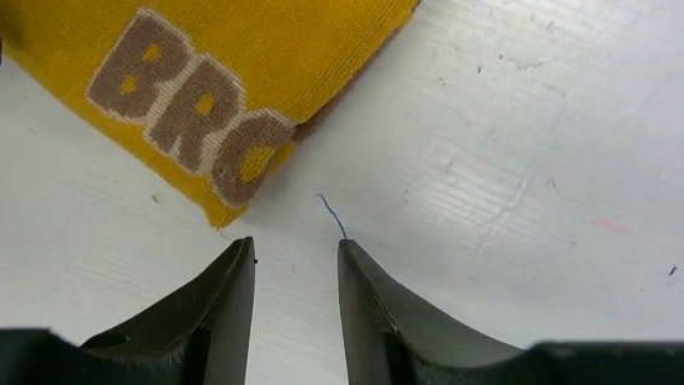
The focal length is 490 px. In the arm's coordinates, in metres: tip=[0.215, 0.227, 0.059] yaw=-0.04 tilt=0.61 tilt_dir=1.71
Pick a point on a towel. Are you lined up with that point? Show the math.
Towel: pixel (200, 21)
Where the gripper would land, going straight down: (311, 202)
Gap right in the image ≈ -0.034 m
Gap up in the image ≈ 0.069 m
Image right, in the arm's axes = (cos(yaw), sin(yaw)) = (cos(-0.04), sin(-0.04)) = (0.999, -0.040)
Image up, in the arm's axes = (-sin(yaw), cos(yaw)) = (0.040, 0.999)
Move = gap right * image right + gap up * image up = -0.034 * (0.999, -0.040) + 0.069 * (0.040, 0.999) = (-0.031, 0.070) m
Target = tip + move = (0.215, 0.227) + (-0.031, 0.070) = (0.184, 0.297) m
Distance to move = sqrt((-0.031)^2 + 0.070^2) = 0.077 m
Lined up (within 0.02 m)? 0.077 >= 0.02, so no
